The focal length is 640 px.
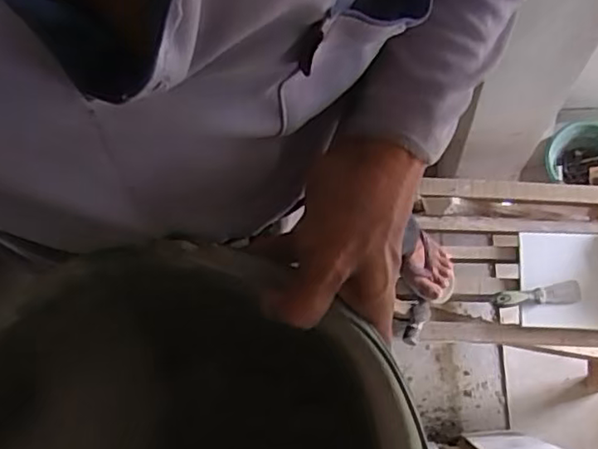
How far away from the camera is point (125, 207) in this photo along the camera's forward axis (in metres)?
0.333

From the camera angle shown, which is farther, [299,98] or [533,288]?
[533,288]

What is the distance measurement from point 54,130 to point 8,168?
0.027m

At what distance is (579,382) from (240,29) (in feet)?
6.371

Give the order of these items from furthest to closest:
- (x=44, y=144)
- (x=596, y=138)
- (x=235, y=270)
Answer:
(x=596, y=138)
(x=235, y=270)
(x=44, y=144)

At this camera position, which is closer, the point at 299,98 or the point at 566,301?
the point at 299,98

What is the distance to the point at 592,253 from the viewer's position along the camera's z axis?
48.27 inches

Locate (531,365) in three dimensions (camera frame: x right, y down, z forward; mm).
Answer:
(747, 454, 1954)

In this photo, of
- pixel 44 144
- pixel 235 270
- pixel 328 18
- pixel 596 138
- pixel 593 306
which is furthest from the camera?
pixel 596 138

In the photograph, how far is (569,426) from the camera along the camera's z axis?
1.991 meters

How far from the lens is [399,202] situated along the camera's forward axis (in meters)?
0.321

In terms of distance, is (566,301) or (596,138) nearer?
(566,301)

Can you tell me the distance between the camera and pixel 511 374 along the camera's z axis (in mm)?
1968

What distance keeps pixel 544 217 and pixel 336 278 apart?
3.962 feet

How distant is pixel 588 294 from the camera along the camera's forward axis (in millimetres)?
1197

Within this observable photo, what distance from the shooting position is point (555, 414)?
1.973m

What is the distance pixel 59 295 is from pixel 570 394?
6.097ft

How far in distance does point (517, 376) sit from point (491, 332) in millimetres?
815

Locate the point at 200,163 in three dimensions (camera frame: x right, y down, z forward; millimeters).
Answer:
(-48, -30, 330)

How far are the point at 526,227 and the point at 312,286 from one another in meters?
1.126

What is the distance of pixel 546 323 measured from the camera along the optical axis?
1.206 meters

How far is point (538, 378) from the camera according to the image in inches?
76.09

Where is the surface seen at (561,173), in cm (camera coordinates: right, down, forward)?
(85.6, -16.6, 199.1)
